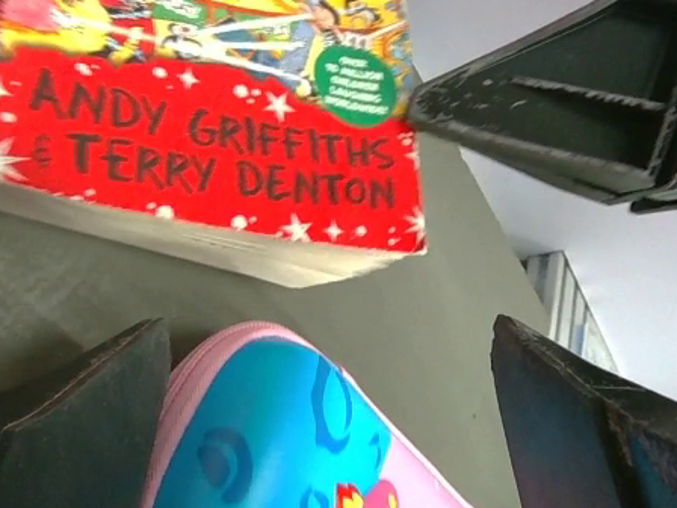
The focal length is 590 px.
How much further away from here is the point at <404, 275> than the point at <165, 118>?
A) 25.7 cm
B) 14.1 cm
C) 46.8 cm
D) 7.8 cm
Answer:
B
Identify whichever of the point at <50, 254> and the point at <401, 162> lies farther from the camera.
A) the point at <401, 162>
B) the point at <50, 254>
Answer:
A
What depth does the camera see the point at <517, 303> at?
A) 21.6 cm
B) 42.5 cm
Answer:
B
